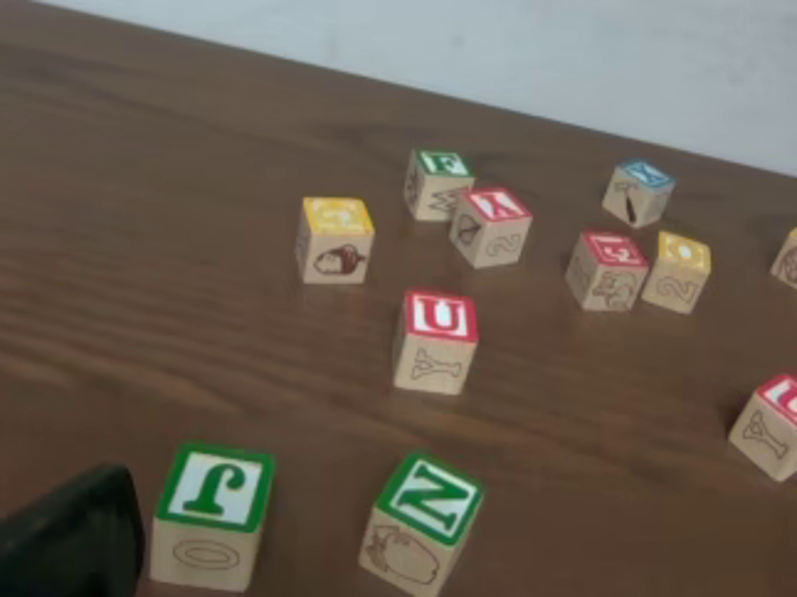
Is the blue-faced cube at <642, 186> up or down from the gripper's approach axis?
down
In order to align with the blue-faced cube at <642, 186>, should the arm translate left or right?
right
